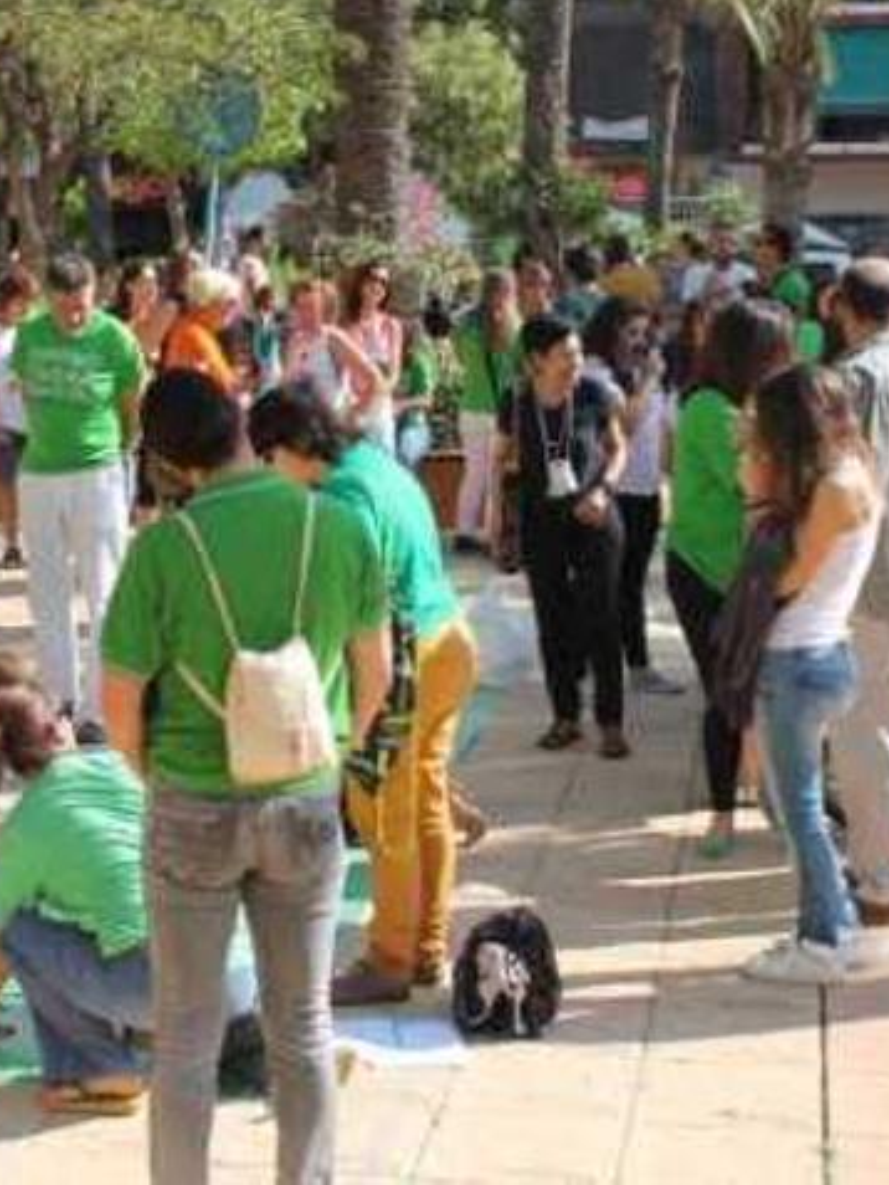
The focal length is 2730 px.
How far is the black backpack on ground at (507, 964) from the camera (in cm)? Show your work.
Edge pixels: (506, 907), (506, 1039)
Real span ≈ 30.3 cm
Span in the image = 1039 − 907 = 132 px
Distance = focal length × real span ÷ span in the image = 2730 × 30.3 ÷ 132 = 626.7 cm
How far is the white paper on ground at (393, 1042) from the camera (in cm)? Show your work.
Edge pixels: (337, 1039), (462, 1039)
Real span ≈ 28.4 cm
Span in the image = 462 − 337 = 125 px
Distance = focal length × real span ÷ span in the image = 2730 × 28.4 ÷ 125 = 620.3 cm
